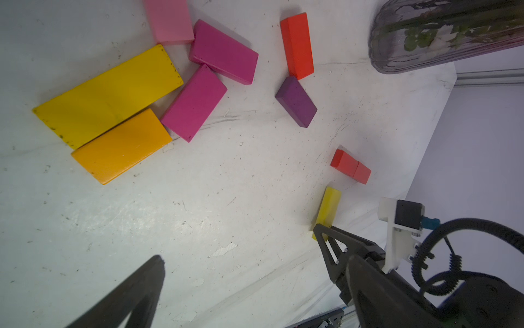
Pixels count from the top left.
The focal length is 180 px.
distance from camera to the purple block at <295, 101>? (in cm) 22.1
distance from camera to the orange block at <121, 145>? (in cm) 13.9
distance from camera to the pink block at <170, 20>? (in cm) 13.6
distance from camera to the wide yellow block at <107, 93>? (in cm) 12.8
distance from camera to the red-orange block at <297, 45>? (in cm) 20.3
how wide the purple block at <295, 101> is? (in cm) 3.3
